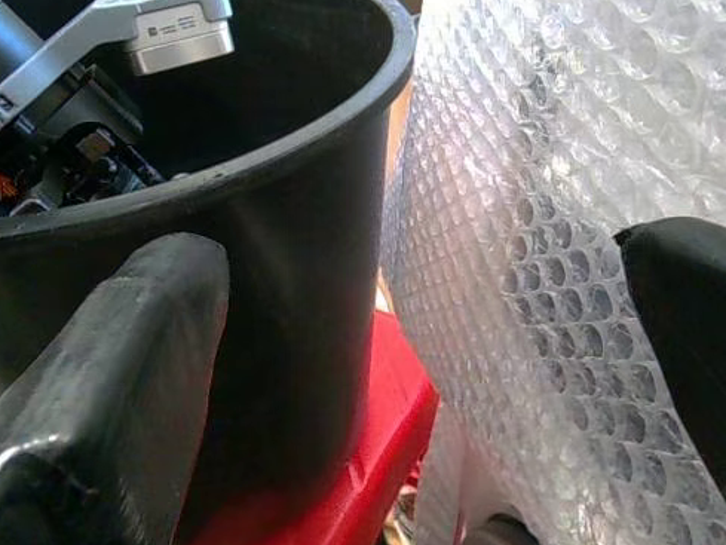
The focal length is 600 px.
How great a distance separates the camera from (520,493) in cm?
20.7

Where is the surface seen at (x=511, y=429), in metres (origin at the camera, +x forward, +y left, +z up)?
(0.204, -0.050, -0.052)

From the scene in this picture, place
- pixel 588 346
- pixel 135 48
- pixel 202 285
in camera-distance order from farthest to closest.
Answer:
pixel 135 48, pixel 588 346, pixel 202 285

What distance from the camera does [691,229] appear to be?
0.283ft

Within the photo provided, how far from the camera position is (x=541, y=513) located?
0.19 meters

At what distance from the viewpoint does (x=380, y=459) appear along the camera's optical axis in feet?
1.49

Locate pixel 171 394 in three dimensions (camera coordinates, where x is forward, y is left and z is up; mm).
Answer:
(72, 23, -14)

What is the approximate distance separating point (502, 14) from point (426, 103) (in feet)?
0.23

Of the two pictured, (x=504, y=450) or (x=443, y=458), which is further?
(x=443, y=458)

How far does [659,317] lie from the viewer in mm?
90

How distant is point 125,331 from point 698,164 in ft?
0.32

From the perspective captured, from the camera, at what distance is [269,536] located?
0.39 m

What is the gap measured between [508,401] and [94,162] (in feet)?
0.56

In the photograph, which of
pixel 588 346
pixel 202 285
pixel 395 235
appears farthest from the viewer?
pixel 395 235

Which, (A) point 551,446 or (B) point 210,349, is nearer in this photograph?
(B) point 210,349

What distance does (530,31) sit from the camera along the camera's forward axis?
6.01 inches

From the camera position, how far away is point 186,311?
0.253 feet

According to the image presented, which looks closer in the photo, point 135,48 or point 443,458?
point 135,48

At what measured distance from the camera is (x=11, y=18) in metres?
0.21

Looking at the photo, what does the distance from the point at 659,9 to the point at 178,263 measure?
9.4 cm

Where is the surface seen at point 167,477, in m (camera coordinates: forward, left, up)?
(0.072, 0.023, -0.024)

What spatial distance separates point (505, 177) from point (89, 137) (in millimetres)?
152

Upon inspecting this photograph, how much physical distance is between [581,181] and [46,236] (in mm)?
138
